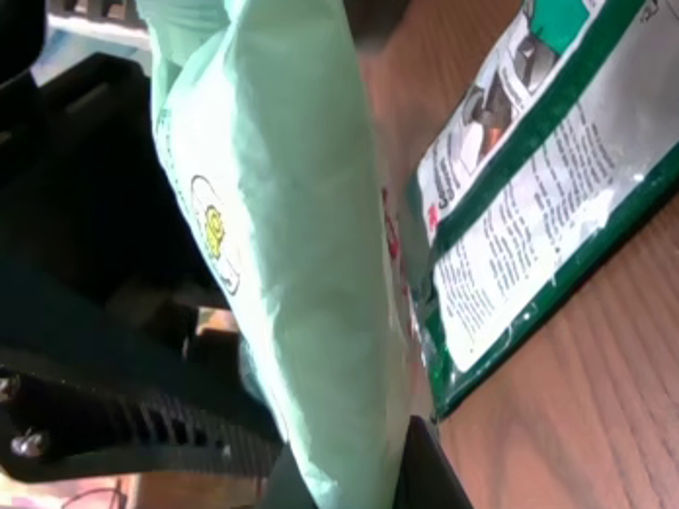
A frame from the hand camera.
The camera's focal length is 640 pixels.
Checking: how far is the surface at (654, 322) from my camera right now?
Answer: The distance from the camera to the surface at (654, 322) is 7.5 inches.
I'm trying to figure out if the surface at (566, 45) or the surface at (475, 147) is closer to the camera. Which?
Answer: Of the surface at (566, 45) and the surface at (475, 147), nearest the camera position is the surface at (566, 45).
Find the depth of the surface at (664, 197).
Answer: Along the camera's viewing axis, the surface at (664, 197) is 7.7 inches out.
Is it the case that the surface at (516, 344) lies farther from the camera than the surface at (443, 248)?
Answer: No.
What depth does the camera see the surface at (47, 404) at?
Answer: The surface at (47, 404) lies at roughly 5.4 inches from the camera.
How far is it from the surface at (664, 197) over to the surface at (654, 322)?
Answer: Straight-line distance, the surface at (664, 197) to the surface at (654, 322): 1.5 inches.
